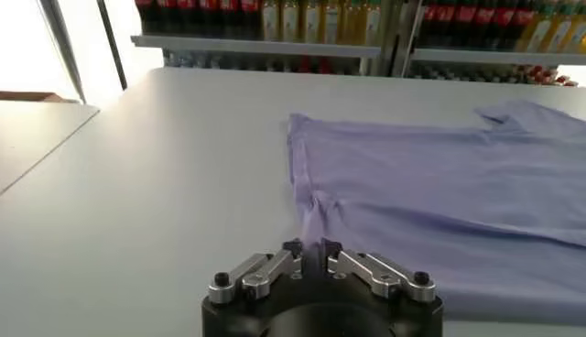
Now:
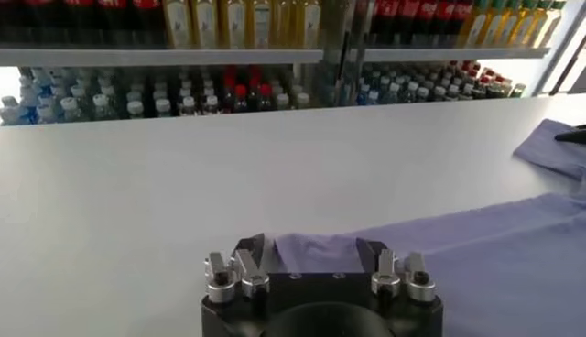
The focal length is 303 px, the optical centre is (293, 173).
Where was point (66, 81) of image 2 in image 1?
[190, 61]
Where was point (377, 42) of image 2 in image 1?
[431, 43]
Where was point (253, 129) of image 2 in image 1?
[297, 80]
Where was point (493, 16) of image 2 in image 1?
[561, 22]
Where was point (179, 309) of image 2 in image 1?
[240, 132]
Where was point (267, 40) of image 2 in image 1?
[335, 38]
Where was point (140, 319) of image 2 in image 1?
[224, 131]
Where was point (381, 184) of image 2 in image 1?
[363, 110]
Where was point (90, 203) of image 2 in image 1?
[208, 97]
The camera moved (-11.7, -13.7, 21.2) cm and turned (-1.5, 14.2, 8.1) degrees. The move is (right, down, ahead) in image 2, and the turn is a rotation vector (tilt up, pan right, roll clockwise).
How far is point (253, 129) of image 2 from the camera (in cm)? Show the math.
In image 1: (297, 80)
Lens distortion: small
With the camera's turn undone = (297, 80) rotated by (1.5, -14.2, -8.1) degrees = (206, 74)
Parallax in y = 74 − 129 = -55 px
Pixels from centre = 74 − 173 = -99 px
Depth = (focal length × move down − pixels from centre × move ahead) / parallax = (303 × (-13.7) − (-99) × 21.2) / (-55) = (-4151.1 − (-2098.8)) / (-55) = -2052.3 / (-55) = 37.3 cm
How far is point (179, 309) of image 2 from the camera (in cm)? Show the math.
In image 1: (240, 132)
Lens distortion: small
With the camera's turn undone = (240, 132) rotated by (1.5, -14.2, -8.1) degrees = (151, 134)
Parallax in y = 134 − 309 = -175 px
Pixels from centre = 134 − 173 = -39 px
Depth = (focal length × move down − pixels from centre × move ahead) / parallax = (303 × (-13.7) − (-39) × 21.2) / (-175) = (-4151.1 − (-826.8)) / (-175) = -3324.3 / (-175) = 19.0 cm
